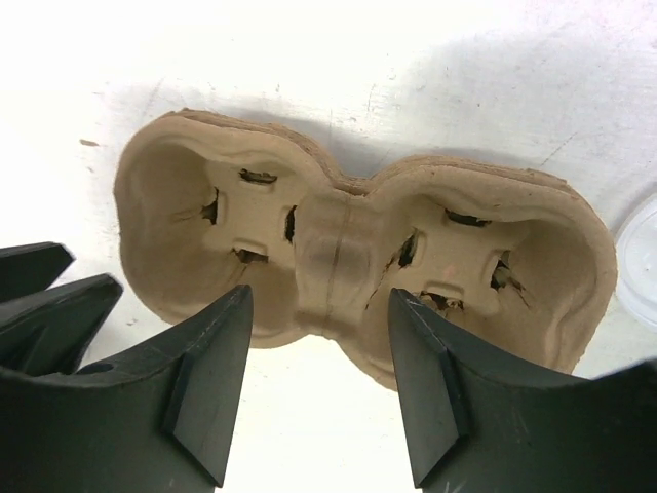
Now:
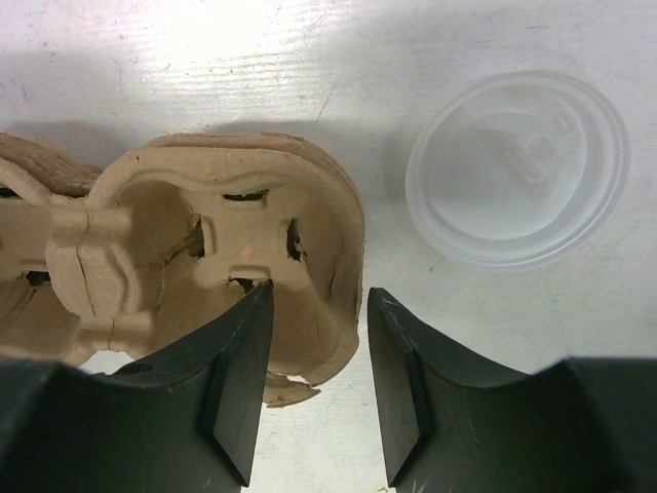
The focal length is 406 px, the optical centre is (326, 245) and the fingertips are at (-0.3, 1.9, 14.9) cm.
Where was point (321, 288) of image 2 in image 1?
[543, 320]
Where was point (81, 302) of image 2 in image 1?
[319, 287]
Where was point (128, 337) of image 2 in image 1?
[341, 328]
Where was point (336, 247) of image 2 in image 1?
[581, 287]
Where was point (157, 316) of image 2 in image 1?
[364, 314]
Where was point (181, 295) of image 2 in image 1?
[380, 298]
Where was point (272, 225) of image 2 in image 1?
[483, 251]
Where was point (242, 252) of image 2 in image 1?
[444, 270]
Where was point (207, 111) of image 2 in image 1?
[442, 134]
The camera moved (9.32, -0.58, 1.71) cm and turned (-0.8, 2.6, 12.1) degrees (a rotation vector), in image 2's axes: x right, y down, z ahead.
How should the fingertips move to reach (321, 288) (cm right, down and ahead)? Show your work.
Same point in image 1: (543, 320)
Lens distortion: small
Corrected for the turn = (543, 320) rotated by (0.8, -2.6, -12.1) degrees = (530, 268)
Parallax in x = 530 - 321 = 209 px
Pixels from centre = 530 - 326 = 204 px
Depth = (focal length * move right - pixels from centre * move ahead) / parallax = (406 * 9.32 - 204 * 1.71) / 209 = (3783.92 - 348.84) / 209 = 3435.08 / 209 = 16.4 cm
Right of the camera = (x - centre x) * depth / focal length = (321 - 326) * 16.4 / 406 = -0.2 cm
Down from the camera = (y - centre y) * depth / focal length = (288 - 245) * 16.4 / 406 = 1.7 cm
From the fingertips = (right, down, depth) - fingertips = (-0.2, 1.7, 16.4) - (-0.3, 1.9, 14.9) = (0.1, -0.2, 1.5) cm
Between the fingers? maybe
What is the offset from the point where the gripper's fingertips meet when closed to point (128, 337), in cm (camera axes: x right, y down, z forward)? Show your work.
Same point in image 1: (341, 328)
Lens distortion: small
Corrected for the turn = (341, 328) rotated by (0.8, -2.6, -12.1) degrees = (339, 319)
Parallax in x = 339 - 128 = 211 px
Pixels from centre = 339 - 326 = 13 px
Depth = (focal length * move right - pixels from centre * move ahead) / parallax = (406 * 9.32 - 13 * 1.71) / 211 = (3783.92 - 22.23) / 211 = 3761.69 / 211 = 17.8 cm
Right of the camera = (x - centre x) * depth / focal length = (128 - 326) * 17.8 / 406 = -8.7 cm
Down from the camera = (y - centre y) * depth / focal length = (337 - 245) * 17.8 / 406 = 4.0 cm
From the fingertips = (right, down, depth) - fingertips = (-8.7, 4.0, 17.8) - (-0.3, 1.9, 14.9) = (-8.4, 2.1, 2.9) cm
Between the fingers? no
